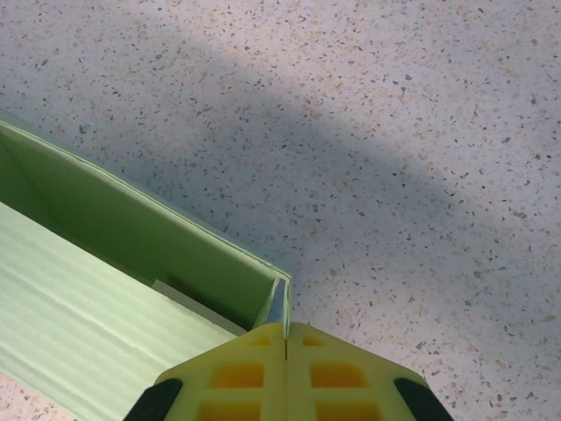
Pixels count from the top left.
Operator: Of the spot at pixel <530, 309> and the spot at pixel <341, 79>, which lies nearer to the camera?
Robot: The spot at pixel <530, 309>
Operator: Please report the distance between the lens and the spot at pixel <344, 189>. Use mm. No need to be exact.
Robot: Approximately 212 millimeters
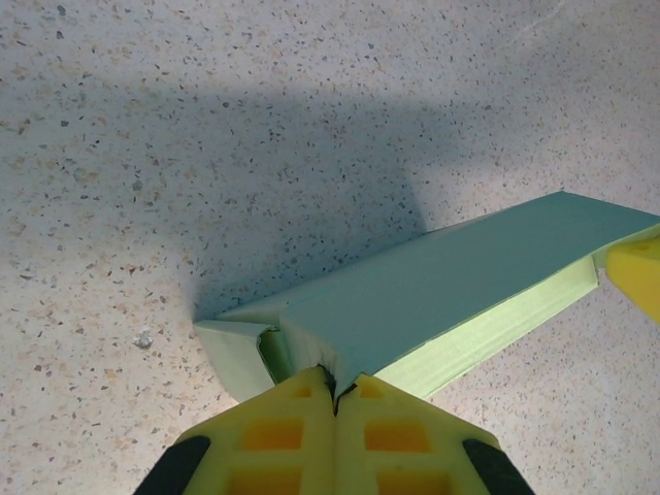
Operator: Of the spot at pixel <510, 165> and the spot at pixel <269, 344>, which lies nearer to the camera?
Robot: The spot at pixel <269, 344>
Operator: Please report the distance between the lens and the spot at pixel <629, 295>. Use mm. No need to be exact.
Robot: Approximately 160 millimeters
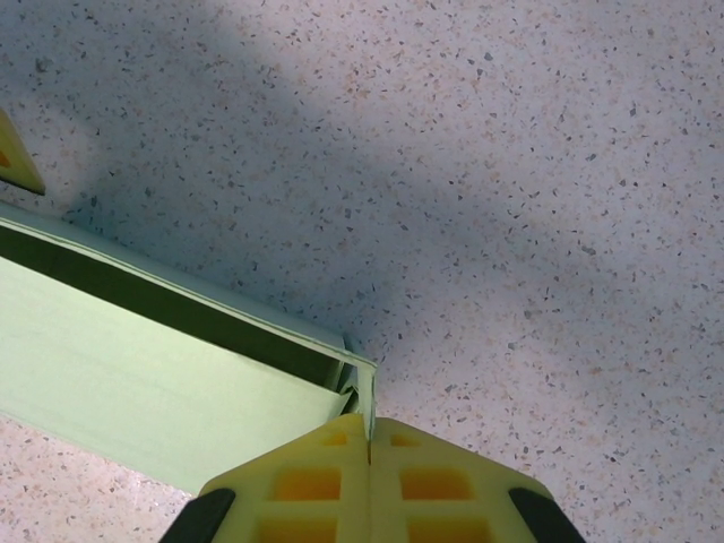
Operator: Please report the distance between the lens and the spot at pixel <475, 501>. Use mm. No need to be exact.
Robot: Approximately 61 millimeters
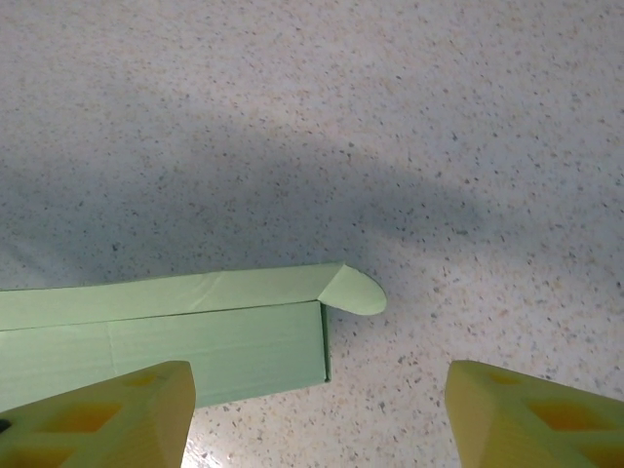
Operator: Please report the distance between the lens and the spot at pixel <582, 116>. Use mm. No need to be exact.
Robot: Approximately 268 millimeters
